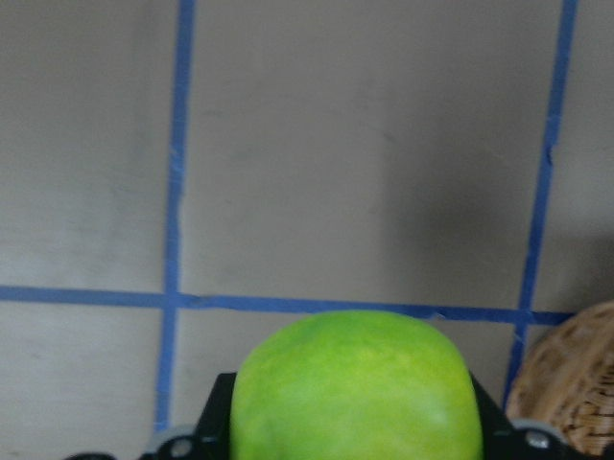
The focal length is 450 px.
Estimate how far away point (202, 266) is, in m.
0.283
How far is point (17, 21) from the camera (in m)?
0.254
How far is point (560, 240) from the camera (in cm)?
30.2
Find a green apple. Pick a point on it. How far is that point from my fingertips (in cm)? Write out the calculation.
Where the fingertips would meet: at (341, 390), depth ≈ 16.0 cm
Green apple: at (343, 385), depth ≈ 13.6 cm
Forward = object depth − fingertip depth = 13.6 − 16.0 = -2.4 cm
Right of the fingertips ≈ -0.1 cm
Down from the fingertips ≈ -1.0 cm
Total distance = √(forward² + right² + down²) = √((-2.4)² + (-0.1)² + (-1.0)²) = 2.6 cm
